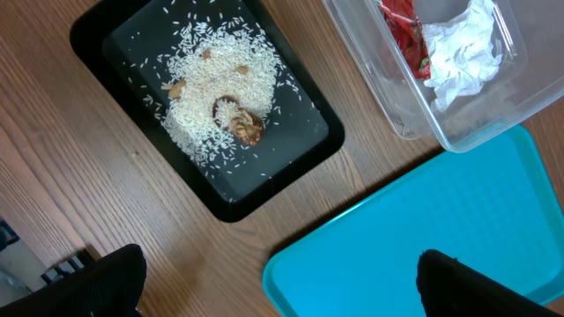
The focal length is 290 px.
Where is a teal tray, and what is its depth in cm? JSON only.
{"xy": [471, 207], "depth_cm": 40.6}
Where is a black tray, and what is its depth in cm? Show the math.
Location: (122, 33)
Edge pixels: (147, 135), (276, 26)
Apparent span = sqrt((276 - 147)^2 + (135 - 26)^2) = 169 px
True span: about 19.9 cm
Depth = focal length * true span / apparent span = 290 * 19.9 / 169 = 34.1 cm
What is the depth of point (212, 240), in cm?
38.6
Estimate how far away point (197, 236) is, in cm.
38.3
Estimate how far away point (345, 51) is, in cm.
34.7
